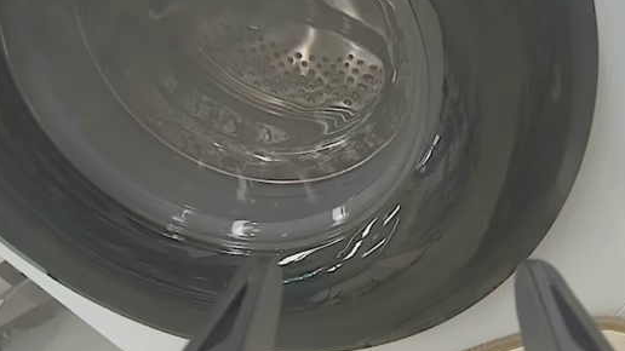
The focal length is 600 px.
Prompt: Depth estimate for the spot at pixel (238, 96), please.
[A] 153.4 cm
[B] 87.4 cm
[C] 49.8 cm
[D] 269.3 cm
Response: [C]

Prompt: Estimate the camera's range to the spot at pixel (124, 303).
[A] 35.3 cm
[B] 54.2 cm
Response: [B]

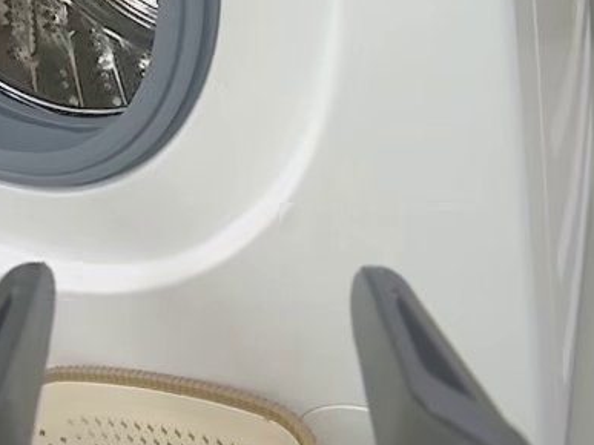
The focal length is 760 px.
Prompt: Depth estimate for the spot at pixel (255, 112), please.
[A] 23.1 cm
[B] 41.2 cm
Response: [B]

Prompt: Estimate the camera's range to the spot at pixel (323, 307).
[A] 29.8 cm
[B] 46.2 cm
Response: [B]

